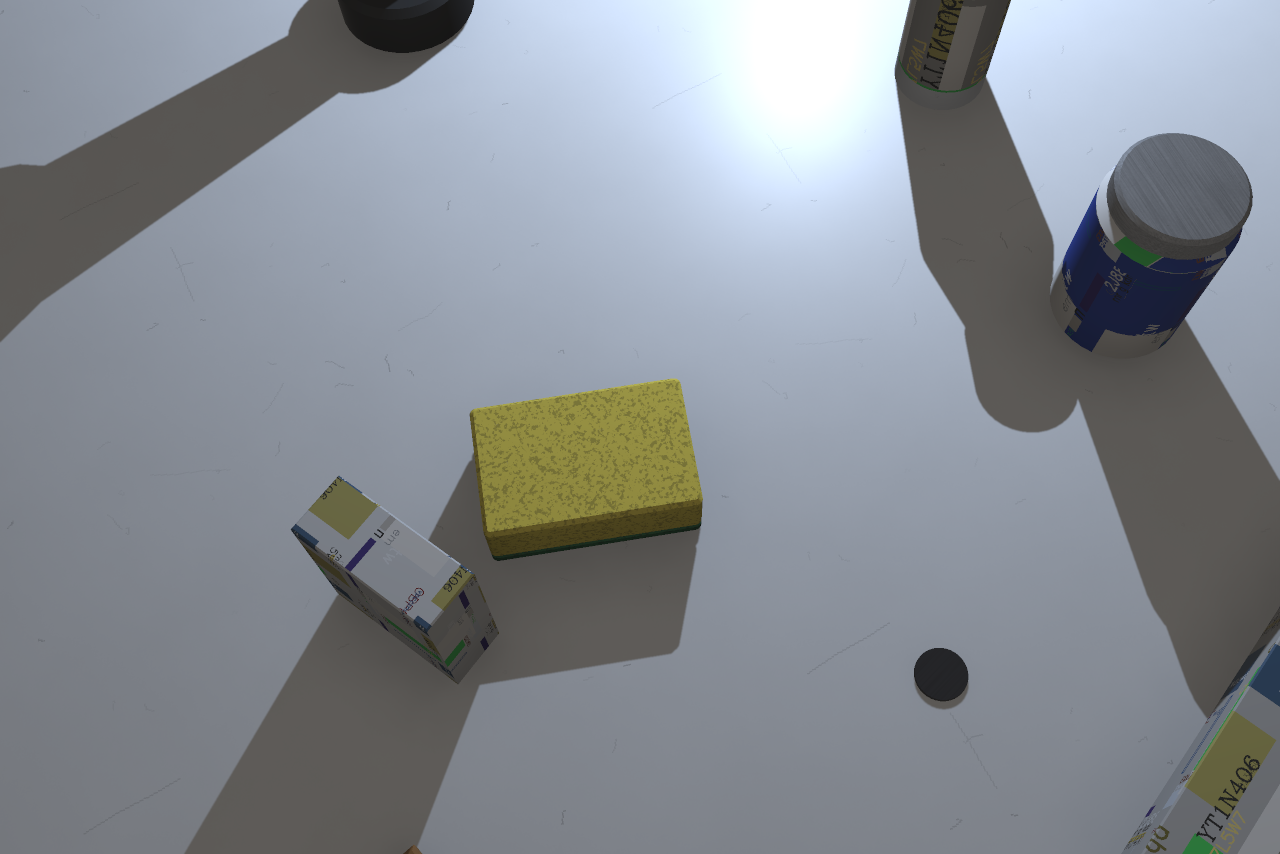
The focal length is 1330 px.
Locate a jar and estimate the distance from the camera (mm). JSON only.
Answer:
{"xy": [1150, 244], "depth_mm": 582}

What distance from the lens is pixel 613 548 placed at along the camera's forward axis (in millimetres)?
633

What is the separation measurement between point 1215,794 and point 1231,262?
0.288 metres

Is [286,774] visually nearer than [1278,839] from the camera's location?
No

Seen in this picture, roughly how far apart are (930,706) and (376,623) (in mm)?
257

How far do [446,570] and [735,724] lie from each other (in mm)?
154

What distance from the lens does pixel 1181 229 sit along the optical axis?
0.575 metres

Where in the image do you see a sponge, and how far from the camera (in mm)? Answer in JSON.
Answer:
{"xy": [585, 469], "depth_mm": 612}

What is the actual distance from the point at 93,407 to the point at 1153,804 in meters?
0.536

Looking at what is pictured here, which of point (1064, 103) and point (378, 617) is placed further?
point (1064, 103)

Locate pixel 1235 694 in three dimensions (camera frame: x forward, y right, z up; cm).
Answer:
(57.4, 25.7, -11.6)

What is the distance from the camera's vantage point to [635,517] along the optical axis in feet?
1.993

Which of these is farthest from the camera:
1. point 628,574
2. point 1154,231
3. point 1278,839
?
point 628,574

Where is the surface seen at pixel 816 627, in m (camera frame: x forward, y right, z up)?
(0.615, 0.082, -0.093)

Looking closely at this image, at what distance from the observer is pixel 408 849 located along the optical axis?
0.567m

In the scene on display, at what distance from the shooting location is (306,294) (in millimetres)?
695

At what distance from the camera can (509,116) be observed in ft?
2.431

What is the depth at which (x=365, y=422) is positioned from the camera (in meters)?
0.664

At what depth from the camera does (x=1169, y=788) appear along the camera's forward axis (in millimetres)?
569
